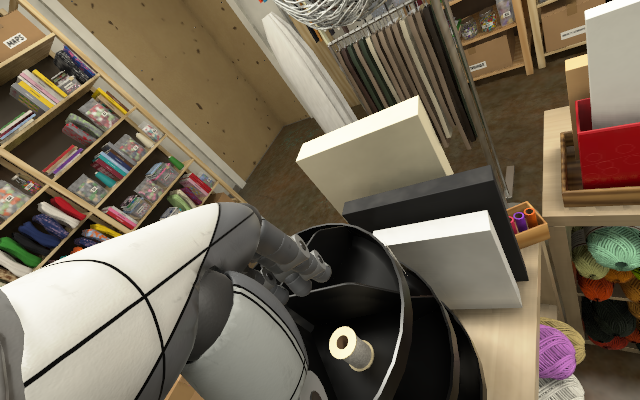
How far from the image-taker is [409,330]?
0.30 meters

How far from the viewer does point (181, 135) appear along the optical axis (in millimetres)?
3305

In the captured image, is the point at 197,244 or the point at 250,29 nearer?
the point at 197,244

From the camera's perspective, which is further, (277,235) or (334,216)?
(334,216)

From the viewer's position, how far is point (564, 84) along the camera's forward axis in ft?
6.33

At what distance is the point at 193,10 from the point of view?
3421mm

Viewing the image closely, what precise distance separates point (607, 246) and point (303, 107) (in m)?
3.62

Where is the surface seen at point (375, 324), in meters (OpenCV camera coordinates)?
(0.063, 0.142, 0.342)

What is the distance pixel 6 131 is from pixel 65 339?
9.398 feet

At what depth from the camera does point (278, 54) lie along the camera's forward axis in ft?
8.28

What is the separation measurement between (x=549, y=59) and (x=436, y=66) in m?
1.58

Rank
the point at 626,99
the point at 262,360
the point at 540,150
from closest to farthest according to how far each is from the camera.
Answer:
the point at 262,360
the point at 626,99
the point at 540,150

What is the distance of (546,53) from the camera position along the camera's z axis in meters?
2.07

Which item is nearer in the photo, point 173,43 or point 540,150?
point 540,150

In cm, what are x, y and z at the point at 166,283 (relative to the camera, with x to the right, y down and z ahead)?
(-3.4, 1.9, 6.7)

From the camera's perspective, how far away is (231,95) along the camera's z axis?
3775 millimetres

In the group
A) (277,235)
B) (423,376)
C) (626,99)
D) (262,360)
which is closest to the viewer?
(262,360)

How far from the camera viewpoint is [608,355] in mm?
1038

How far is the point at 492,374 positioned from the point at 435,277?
19.9 cm

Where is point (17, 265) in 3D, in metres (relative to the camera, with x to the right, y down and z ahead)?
(-1.994, 0.432, 1.982)

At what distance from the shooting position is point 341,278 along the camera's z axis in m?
0.41

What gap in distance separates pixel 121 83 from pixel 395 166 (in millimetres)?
3288

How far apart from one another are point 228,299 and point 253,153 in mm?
4028
